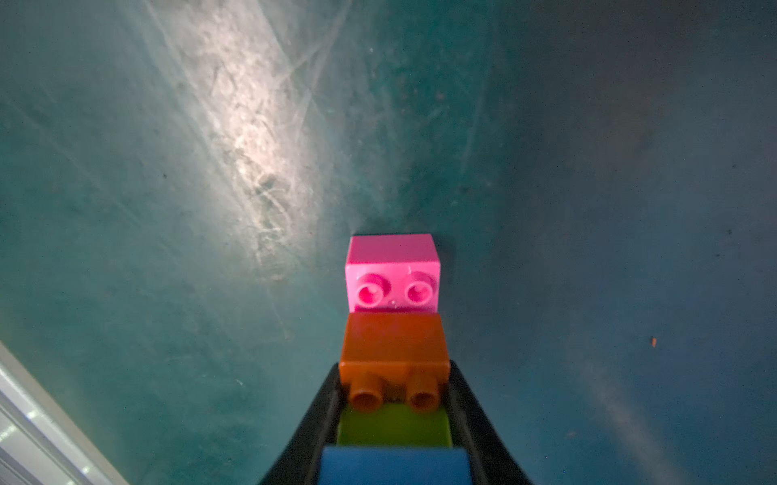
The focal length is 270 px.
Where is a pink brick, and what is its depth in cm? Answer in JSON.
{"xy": [393, 273], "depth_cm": 9.0}
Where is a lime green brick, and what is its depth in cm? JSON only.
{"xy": [393, 426], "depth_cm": 7.3}
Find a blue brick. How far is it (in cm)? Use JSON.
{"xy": [393, 466], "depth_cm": 5.6}
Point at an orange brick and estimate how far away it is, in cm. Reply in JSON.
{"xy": [393, 349], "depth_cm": 7.9}
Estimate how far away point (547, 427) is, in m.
0.167
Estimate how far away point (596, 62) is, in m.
0.083
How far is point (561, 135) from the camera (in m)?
0.092
